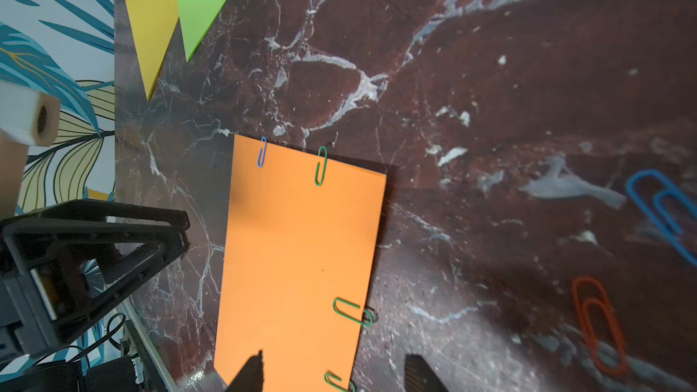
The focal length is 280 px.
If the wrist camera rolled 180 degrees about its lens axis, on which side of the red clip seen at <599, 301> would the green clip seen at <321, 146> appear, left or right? Right.
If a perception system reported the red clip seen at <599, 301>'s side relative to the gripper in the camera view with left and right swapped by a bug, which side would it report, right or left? Left.
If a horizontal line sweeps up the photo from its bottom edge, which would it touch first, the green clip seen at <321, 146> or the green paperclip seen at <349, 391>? The green paperclip.
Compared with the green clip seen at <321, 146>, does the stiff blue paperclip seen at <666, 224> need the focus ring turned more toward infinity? No.
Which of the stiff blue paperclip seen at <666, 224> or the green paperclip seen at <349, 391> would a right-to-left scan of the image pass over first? The stiff blue paperclip.
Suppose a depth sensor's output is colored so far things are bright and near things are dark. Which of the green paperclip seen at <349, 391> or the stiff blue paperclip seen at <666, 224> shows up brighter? The green paperclip.
